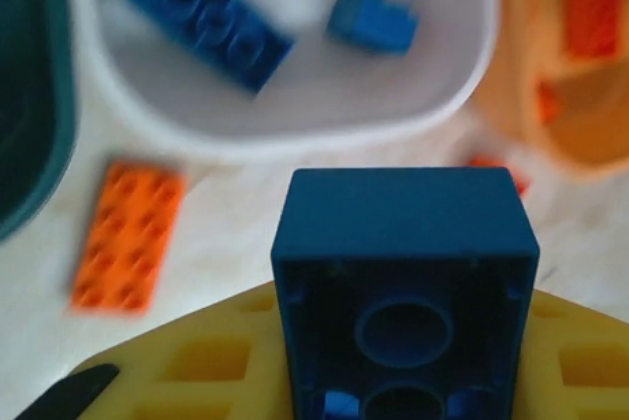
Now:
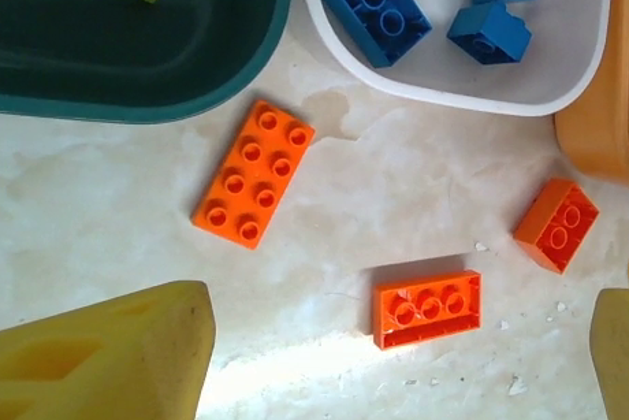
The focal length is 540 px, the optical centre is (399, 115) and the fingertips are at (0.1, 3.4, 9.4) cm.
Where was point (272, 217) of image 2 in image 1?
[157, 278]
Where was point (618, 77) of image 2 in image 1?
[517, 57]
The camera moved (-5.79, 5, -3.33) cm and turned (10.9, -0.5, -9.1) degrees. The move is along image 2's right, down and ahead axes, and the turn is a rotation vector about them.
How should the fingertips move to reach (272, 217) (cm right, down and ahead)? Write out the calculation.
In image 1: (157, 278)
Lens distortion: small
Corrected for the turn = (157, 278) rotated by (-10.9, 0.5, 9.1) degrees = (112, 352)
Shift in x = 112 − 272 = -160 px
Pixels from centre = 112 − 399 = -287 px
Depth = (focal length × move right − pixels from centre × move ahead) / shift = (540 × (-5.79) − (-287) × (-3.33)) / (-160) = (-3126.6 − 955.71) / (-160) = -4082.31 / (-160) = 25.5 cm
Right of the camera = (x − centre x) × depth / focal length = (272 − 399) × 25.5 / 540 = -6.0 cm
Down from the camera = (y − centre y) × depth / focal length = (217 − 115) × 25.5 / 540 = 4.8 cm
From the fingertips = (right, down, depth) − fingertips = (-6.0, 4.8, 25.5) − (0.1, 3.4, 9.4) = (-6.1, 1.4, 16.1) cm
Would the fingertips close on that exact spot? no
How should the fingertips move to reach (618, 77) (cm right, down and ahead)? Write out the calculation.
In image 1: (517, 57)
Lens distortion: small
Corrected for the turn = (517, 57) rotated by (-10.9, 0.5, 9.1) degrees = (522, 179)
Shift in y = 179 − 77 = 102 px
Pixels from centre = 179 − 115 = 64 px
Depth = (focal length × move down − pixels from centre × move ahead) / shift = (540 × 5 − 64 × (-3.33)) / 102 = (2700 − (-213.12)) / 102 = 2913.12 / 102 = 28.6 cm
Right of the camera = (x − centre x) × depth / focal length = (618 − 399) × 28.6 / 540 = 11.6 cm
Down from the camera = (y − centre y) × depth / focal length = (77 − 115) × 28.6 / 540 = -2.0 cm
From the fingertips = (right, down, depth) − fingertips = (11.6, -2.0, 28.6) − (0.1, 3.4, 9.4) = (11.5, -5.4, 19.2) cm
Would the fingertips close on that exact spot? no
